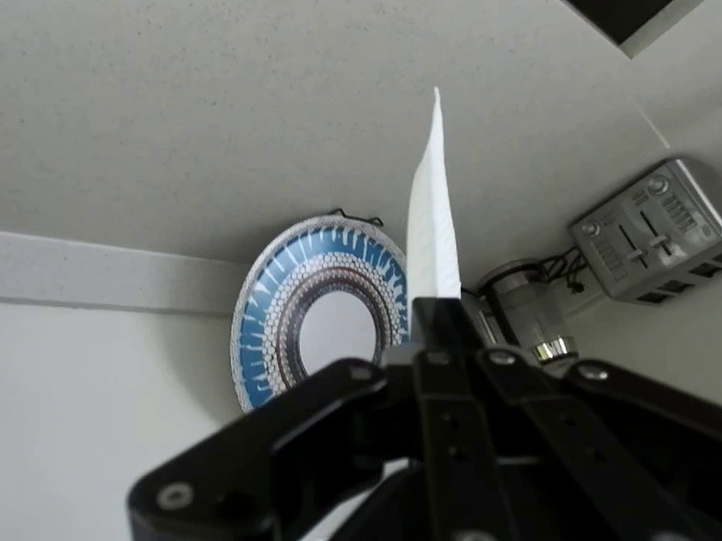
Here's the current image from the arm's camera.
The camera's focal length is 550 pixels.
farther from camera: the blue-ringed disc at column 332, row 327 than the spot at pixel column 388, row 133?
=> yes
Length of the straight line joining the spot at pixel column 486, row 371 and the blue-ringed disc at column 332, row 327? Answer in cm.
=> around 80cm
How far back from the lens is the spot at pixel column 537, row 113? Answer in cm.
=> around 85cm
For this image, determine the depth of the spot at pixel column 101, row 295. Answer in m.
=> around 0.78m
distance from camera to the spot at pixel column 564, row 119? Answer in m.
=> around 0.88m
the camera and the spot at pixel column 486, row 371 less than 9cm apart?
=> no
